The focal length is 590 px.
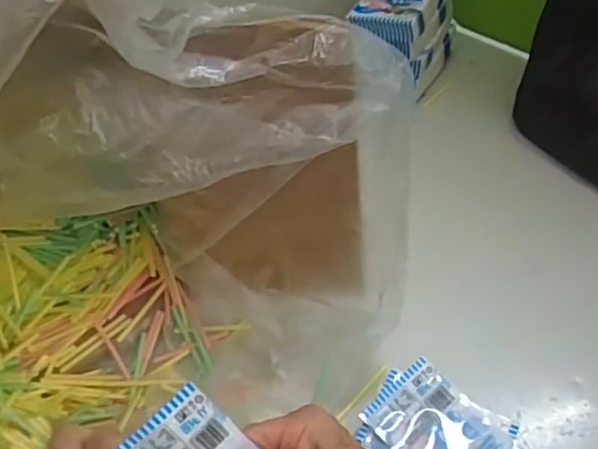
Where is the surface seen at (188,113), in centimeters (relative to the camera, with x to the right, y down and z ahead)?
(-5.4, -5.4, 31.2)

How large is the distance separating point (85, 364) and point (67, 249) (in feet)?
0.307

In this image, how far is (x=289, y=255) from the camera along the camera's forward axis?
409mm

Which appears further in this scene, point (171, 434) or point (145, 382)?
point (145, 382)

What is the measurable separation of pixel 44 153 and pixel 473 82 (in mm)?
501

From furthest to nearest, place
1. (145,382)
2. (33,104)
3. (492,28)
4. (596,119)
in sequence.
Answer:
(492,28), (596,119), (145,382), (33,104)

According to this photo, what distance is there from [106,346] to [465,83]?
1.529 feet

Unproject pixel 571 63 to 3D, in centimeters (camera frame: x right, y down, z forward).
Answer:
(25.6, -14.9, 54.8)

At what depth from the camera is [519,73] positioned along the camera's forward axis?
0.607m

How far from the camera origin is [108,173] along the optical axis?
30.1cm

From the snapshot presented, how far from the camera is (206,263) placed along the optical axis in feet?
1.496

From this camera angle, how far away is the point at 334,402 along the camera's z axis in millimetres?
442

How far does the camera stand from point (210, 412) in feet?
1.157

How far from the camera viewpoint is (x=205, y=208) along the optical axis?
0.412 meters

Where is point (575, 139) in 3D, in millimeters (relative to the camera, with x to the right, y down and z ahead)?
(266, -81, 554)

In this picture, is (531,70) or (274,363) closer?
(274,363)

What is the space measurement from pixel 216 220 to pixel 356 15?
0.300 meters

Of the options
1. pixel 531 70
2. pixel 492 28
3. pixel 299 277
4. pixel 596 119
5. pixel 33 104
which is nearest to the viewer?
pixel 33 104

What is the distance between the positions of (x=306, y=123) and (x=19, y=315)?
1.008 feet

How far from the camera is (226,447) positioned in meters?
0.352

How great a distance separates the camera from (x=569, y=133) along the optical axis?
55.8 cm

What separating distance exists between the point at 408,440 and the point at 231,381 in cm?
14.0
